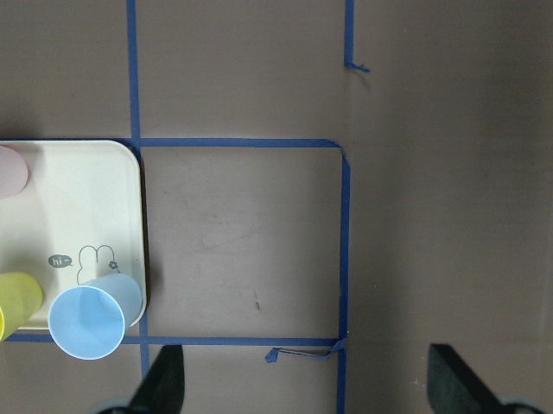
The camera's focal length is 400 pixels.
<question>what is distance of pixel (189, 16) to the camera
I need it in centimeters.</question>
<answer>43.8</answer>
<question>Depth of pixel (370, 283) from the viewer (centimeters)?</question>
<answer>47.3</answer>
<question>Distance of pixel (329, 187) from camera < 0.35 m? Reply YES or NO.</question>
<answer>NO</answer>
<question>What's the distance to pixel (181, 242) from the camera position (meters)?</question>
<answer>0.470</answer>
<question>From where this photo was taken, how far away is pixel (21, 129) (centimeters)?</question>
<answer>45.6</answer>
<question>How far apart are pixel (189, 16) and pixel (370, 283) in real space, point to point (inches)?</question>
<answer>14.3</answer>
